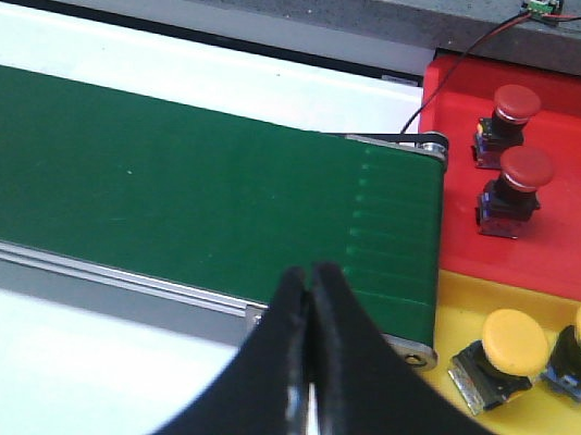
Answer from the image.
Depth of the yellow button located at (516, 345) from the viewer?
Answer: Looks like 303mm.
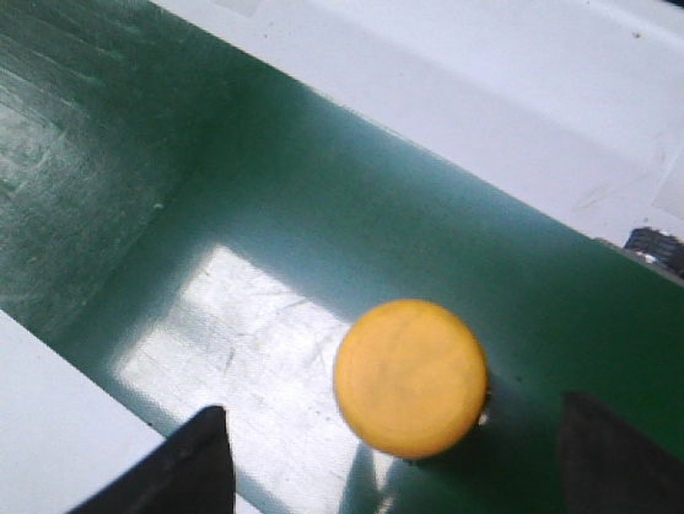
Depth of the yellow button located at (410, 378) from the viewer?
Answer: Looks like 149mm.
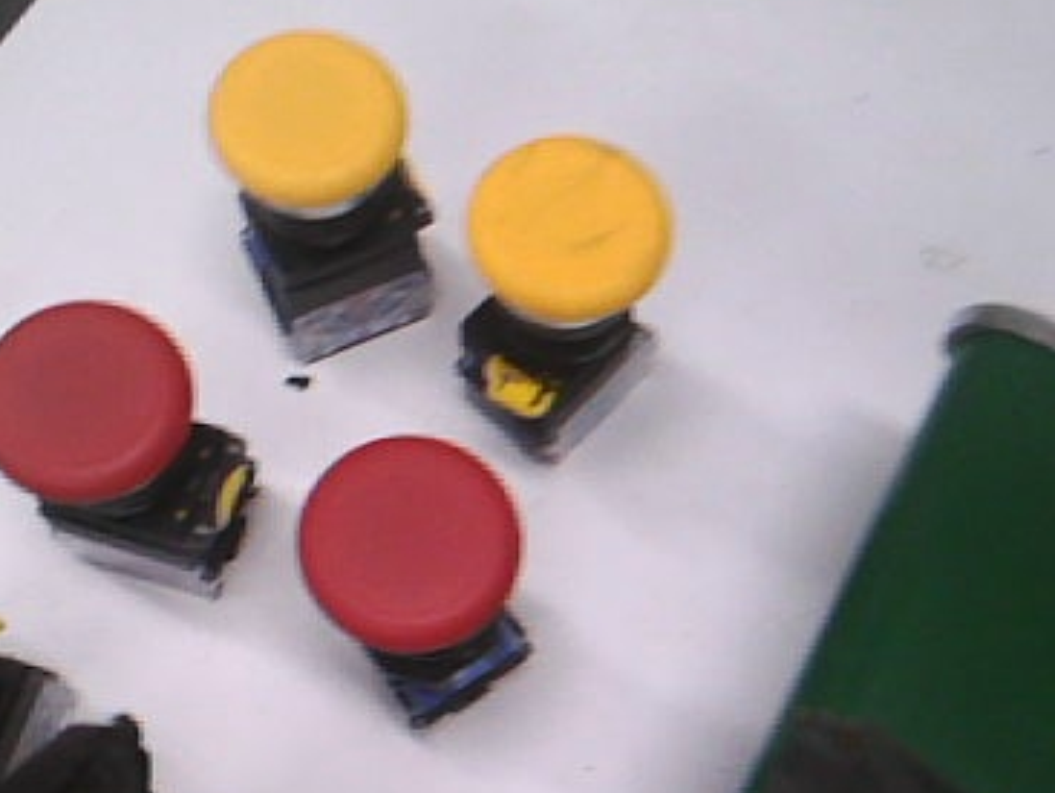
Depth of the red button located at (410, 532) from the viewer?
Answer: Looks like 236mm.
